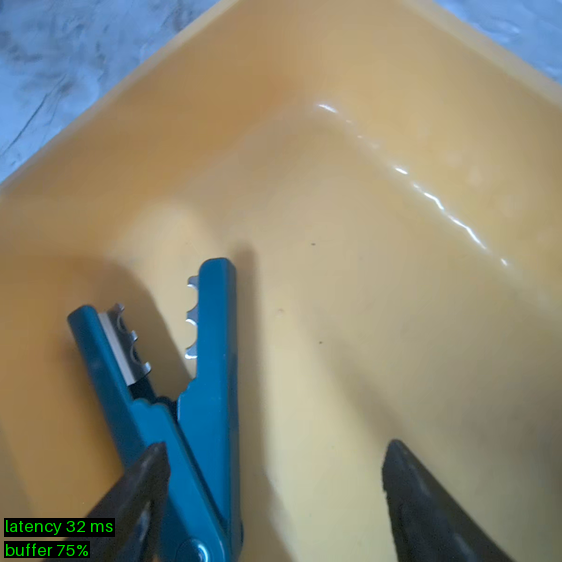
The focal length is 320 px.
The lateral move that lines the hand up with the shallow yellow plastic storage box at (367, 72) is 5 centimeters right.
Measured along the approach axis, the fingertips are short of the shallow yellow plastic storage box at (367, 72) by 13 centimeters.
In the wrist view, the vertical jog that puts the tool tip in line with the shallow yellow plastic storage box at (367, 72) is 10 centimeters up.
